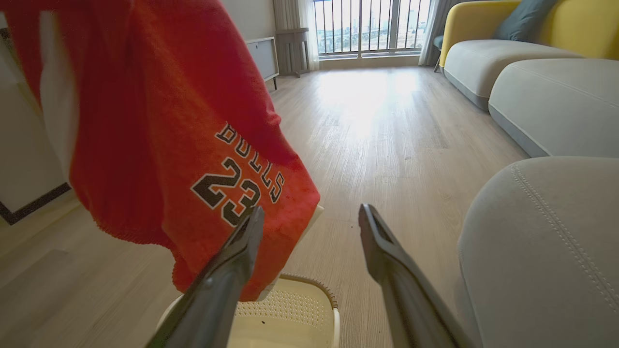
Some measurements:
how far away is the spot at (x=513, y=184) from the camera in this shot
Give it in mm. 386
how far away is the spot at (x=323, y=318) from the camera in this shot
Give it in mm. 428
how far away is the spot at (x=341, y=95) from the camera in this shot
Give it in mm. 2257
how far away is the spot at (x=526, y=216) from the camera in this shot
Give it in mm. 331
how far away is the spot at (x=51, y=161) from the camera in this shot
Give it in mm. 1154
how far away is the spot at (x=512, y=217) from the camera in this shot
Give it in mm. 352
